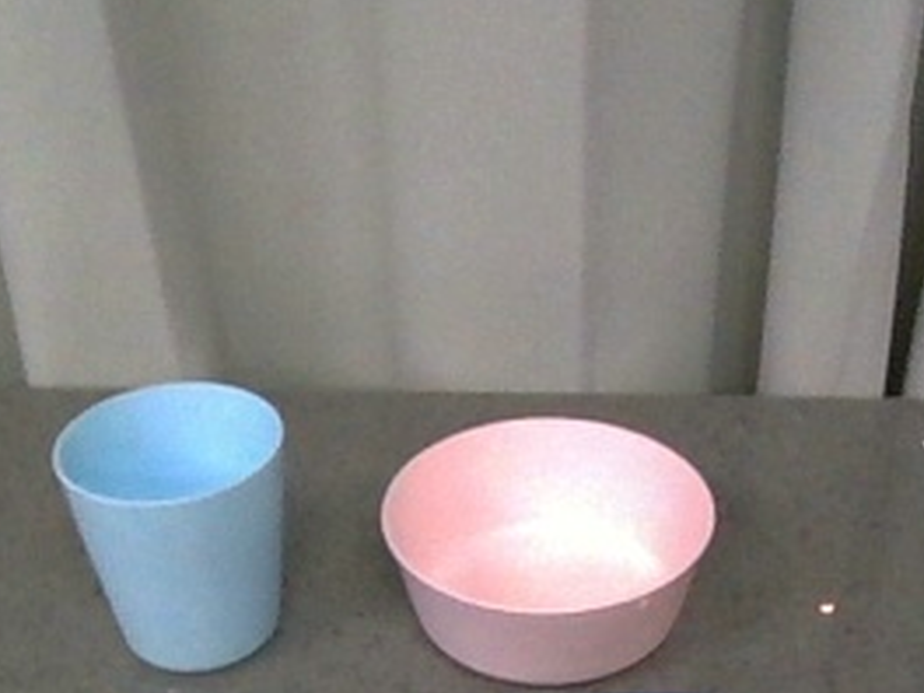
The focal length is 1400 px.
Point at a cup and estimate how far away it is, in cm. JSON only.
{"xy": [169, 470], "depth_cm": 51.2}
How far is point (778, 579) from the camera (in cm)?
54.5
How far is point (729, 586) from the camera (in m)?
0.541
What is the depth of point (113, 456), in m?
0.497
